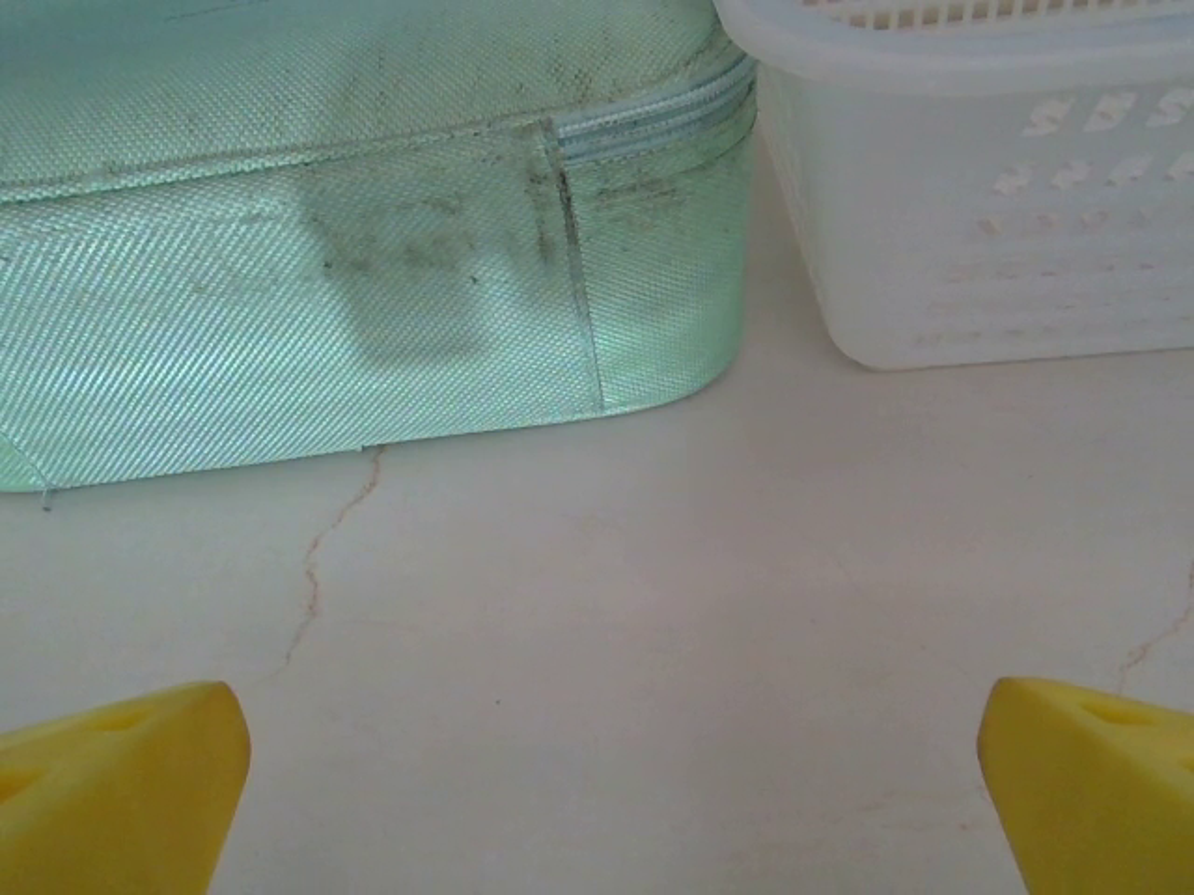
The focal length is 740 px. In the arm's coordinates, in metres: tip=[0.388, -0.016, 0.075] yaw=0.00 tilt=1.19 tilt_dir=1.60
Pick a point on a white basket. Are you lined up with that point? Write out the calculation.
White basket: at (984, 157)
Spot straight below the gripper: (635, 849)
Gap right in the image ≈ 0.070 m
Gap up in the image ≈ 0.087 m
Image right, in the arm's axes = (cos(yaw), sin(yaw)) = (cos(0.00), sin(0.00)) = (1.000, 0.000)
Image up, in the arm's axes = (-sin(yaw), cos(yaw)) = (0.000, 1.000)
Move = gap right · image right + gap up · image up = 0.070 · (1.000, 0.000) + 0.087 · (0.000, 1.000) = (0.070, 0.087) m
Target = tip + move = (0.388, -0.016) + (0.070, 0.087) = (0.458, 0.071) m
Distance to move = √(0.070² + 0.087²) = 0.112 m
Lined up (within 0.02 m)? 0.112 ≥ 0.02, so no
